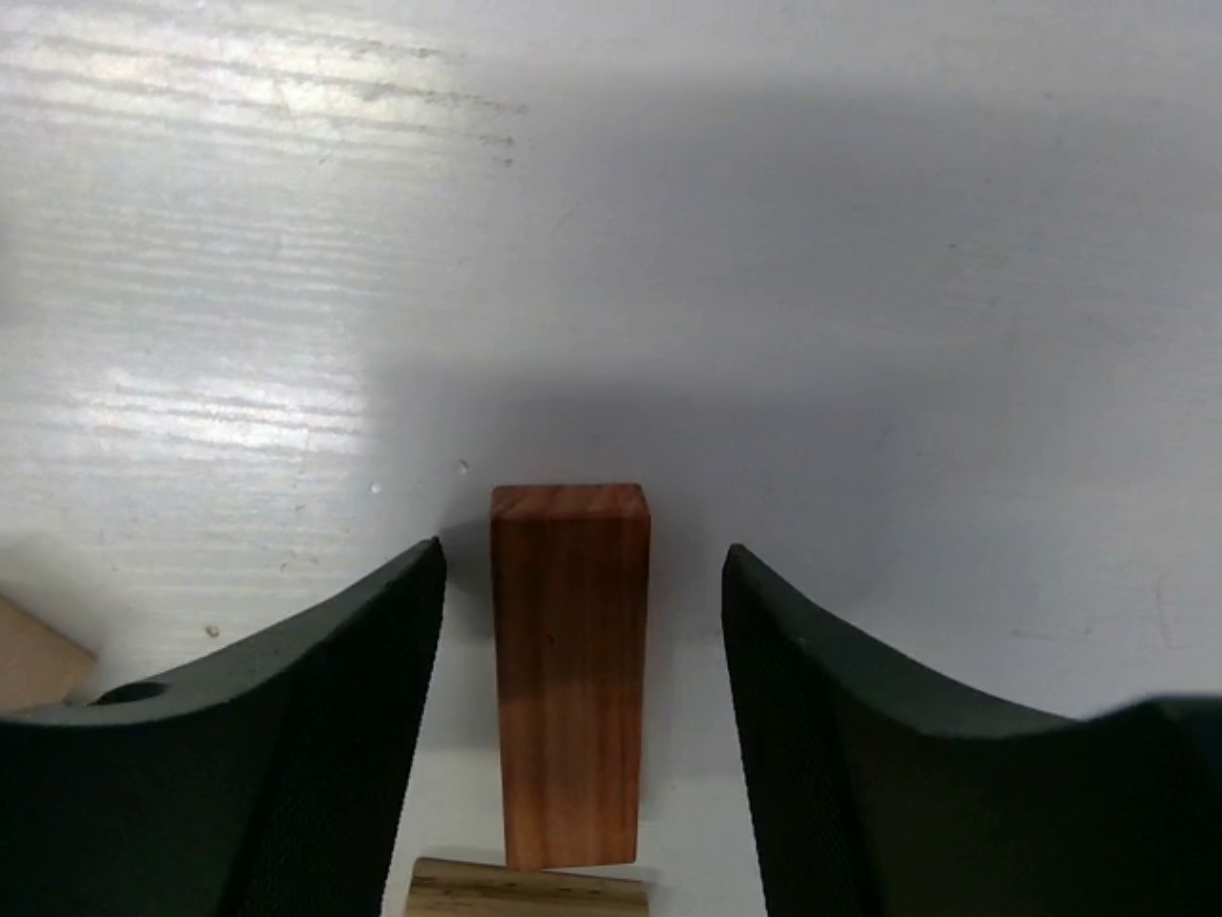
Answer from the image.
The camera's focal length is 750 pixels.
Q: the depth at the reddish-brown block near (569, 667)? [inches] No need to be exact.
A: 6 inches.
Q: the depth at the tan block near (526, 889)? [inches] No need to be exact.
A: 7 inches.
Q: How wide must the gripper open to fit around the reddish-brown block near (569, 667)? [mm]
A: 29 millimetres.
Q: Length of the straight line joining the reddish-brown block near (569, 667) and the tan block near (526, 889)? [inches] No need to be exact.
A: 3 inches.
